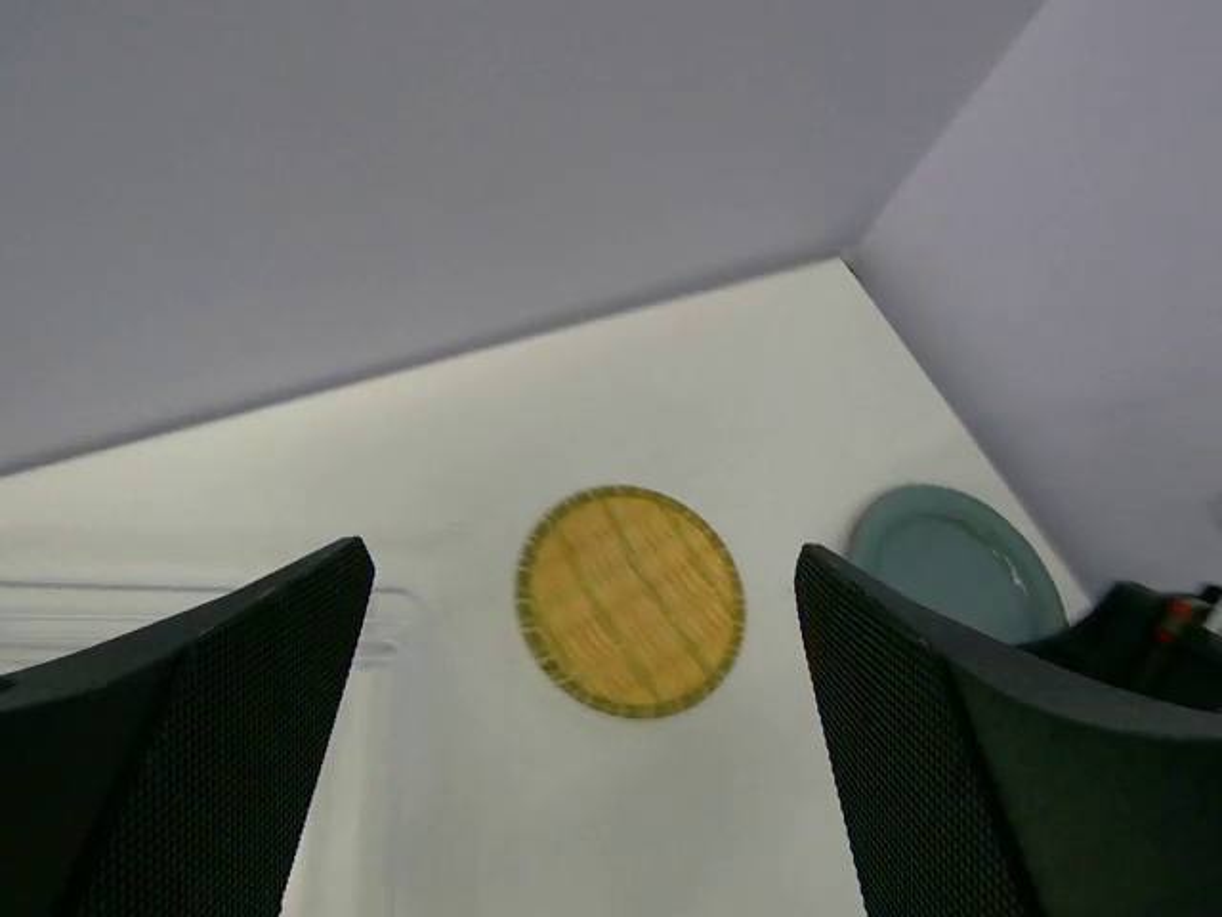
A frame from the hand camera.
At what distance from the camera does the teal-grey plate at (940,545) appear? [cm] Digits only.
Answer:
67.3
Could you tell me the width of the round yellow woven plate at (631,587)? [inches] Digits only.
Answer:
6.9
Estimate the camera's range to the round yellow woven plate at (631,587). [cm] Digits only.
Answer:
56.9
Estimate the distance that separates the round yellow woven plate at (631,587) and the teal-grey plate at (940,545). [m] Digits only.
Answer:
0.302
